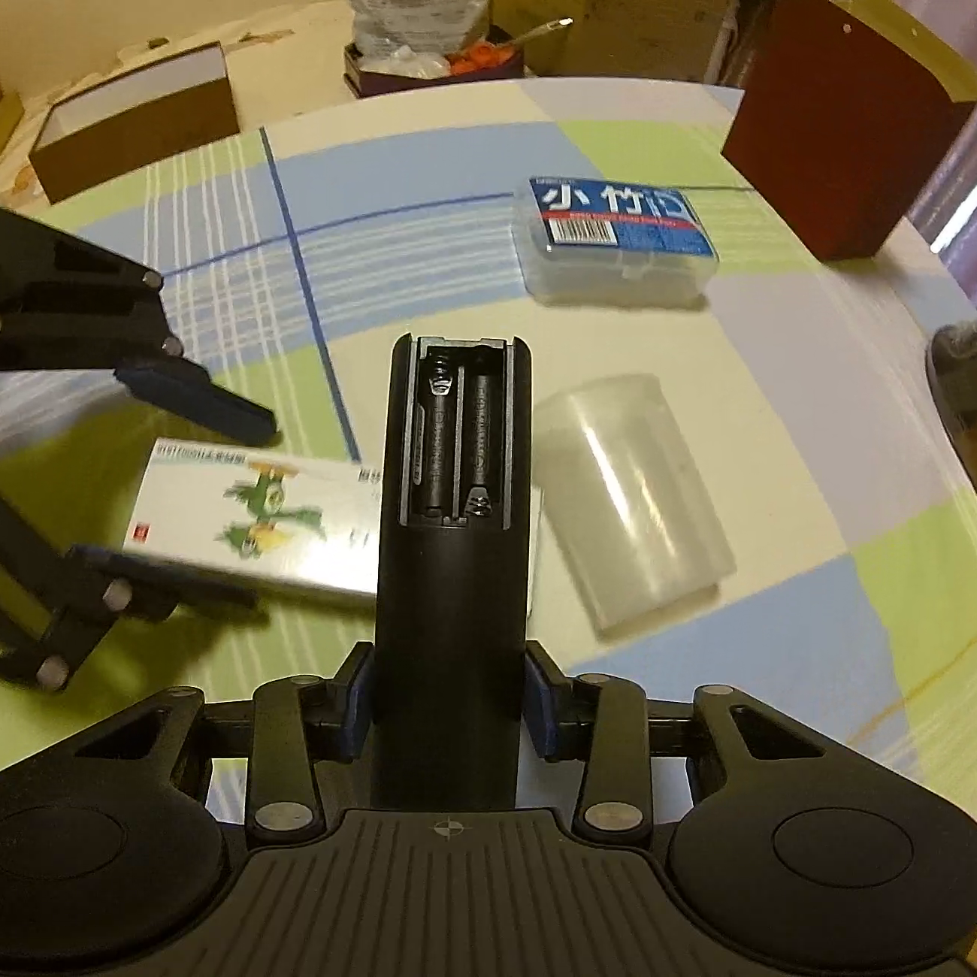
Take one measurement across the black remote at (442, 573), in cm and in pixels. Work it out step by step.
True span ~ 3.2 cm
Edges: (378, 570), (527, 577)
Apparent span = sqrt((527 - 378)**2 + (577 - 570)**2) = 149 px
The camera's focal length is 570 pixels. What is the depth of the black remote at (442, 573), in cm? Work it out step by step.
Depth = focal length * true span / apparent span = 570 * 3.2 / 149 = 12.2 cm
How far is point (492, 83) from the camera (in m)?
0.290
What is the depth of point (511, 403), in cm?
11.9
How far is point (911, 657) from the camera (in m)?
0.167
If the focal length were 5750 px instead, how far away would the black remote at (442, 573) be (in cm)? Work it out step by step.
Depth = focal length * true span / apparent span = 5750 * 3.2 / 149 = 123.5 cm
